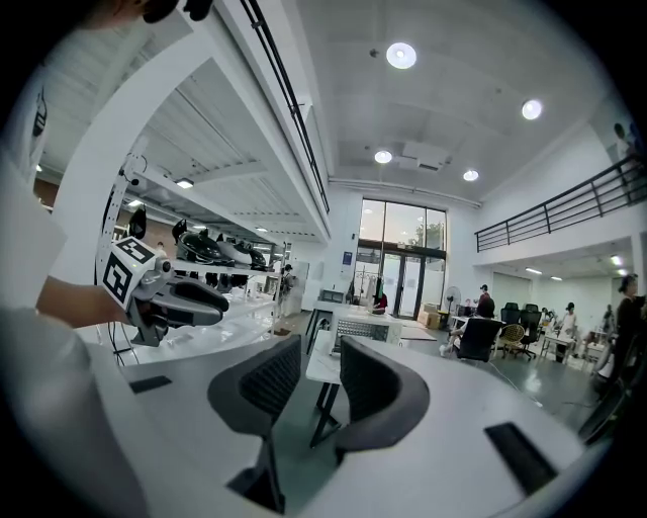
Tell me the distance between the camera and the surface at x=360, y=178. 4.98 meters
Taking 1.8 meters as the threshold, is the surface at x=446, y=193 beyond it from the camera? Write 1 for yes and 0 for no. 1
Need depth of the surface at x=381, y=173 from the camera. 4.77 meters
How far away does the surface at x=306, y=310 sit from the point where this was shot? 4.97 meters
